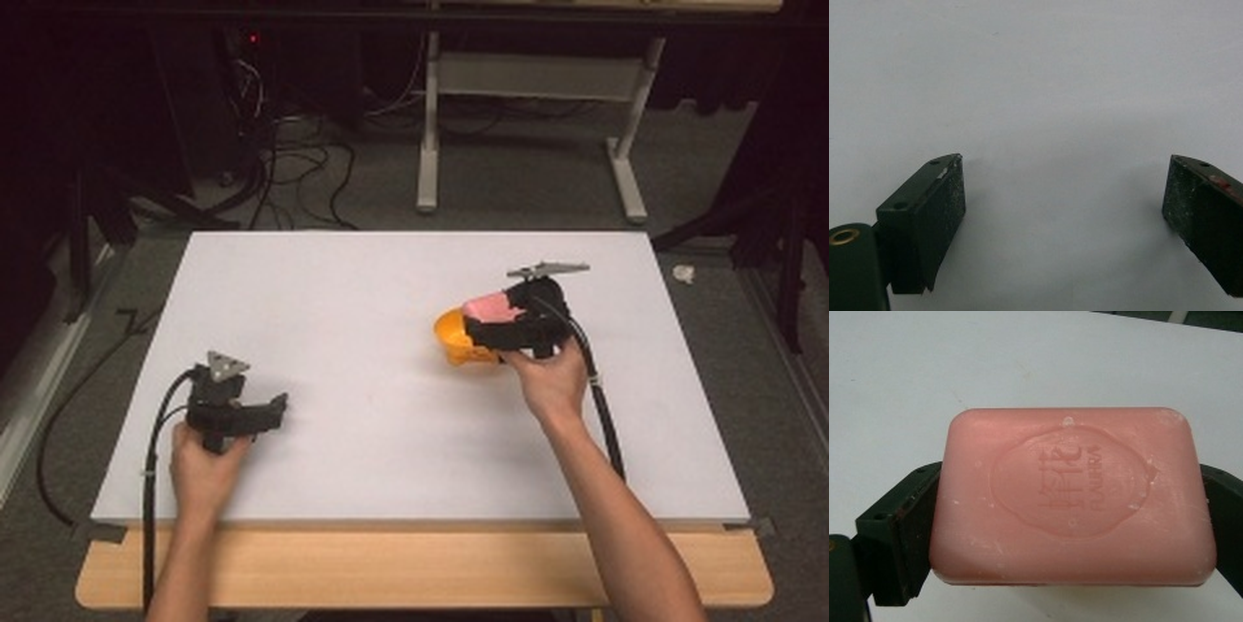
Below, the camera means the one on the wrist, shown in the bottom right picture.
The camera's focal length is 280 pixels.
Prompt: Does the pink soap bar at <1072, 496> appear closer to the camera than the spot at pixel <1025, 358> in this picture?
Response: yes

Prompt: What's nearer the camera in this picture, the spot at pixel <831, 426> or the spot at pixel <1111, 564>?
Response: the spot at pixel <1111, 564>

Prompt: 200 millimetres — is the spot at pixel <960, 524> closer than that to the camera?
Response: yes

Prompt: Can you tell me whether the spot at pixel <967, 577> or the spot at pixel <906, 451> is closer to the camera?
Response: the spot at pixel <967, 577>

Prompt: the spot at pixel <977, 436> further than 60 millimetres from cam
Response: yes

